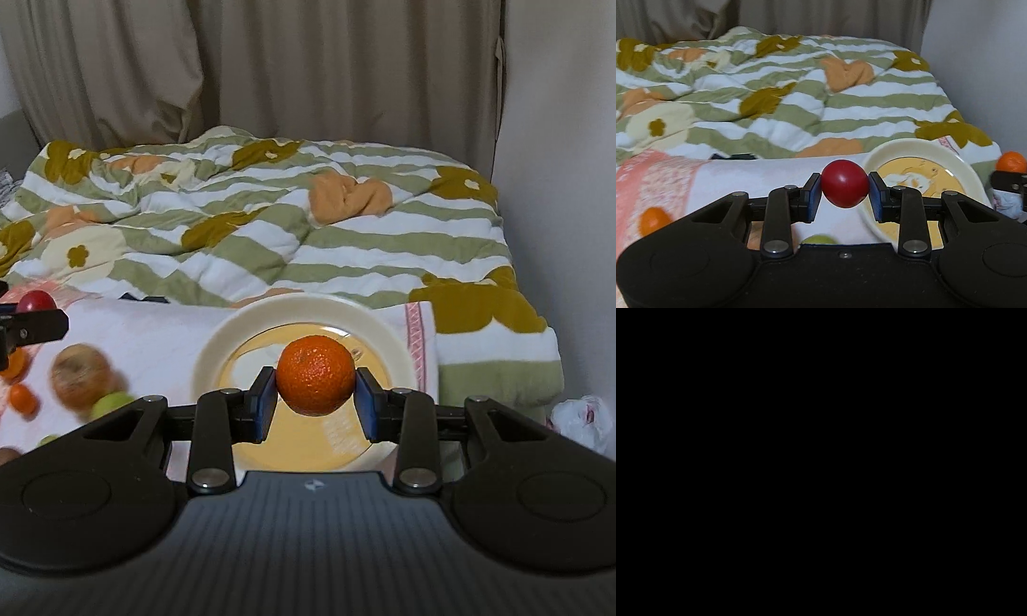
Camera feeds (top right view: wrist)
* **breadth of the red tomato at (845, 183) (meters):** 0.028
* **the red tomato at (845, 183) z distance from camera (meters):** 0.132
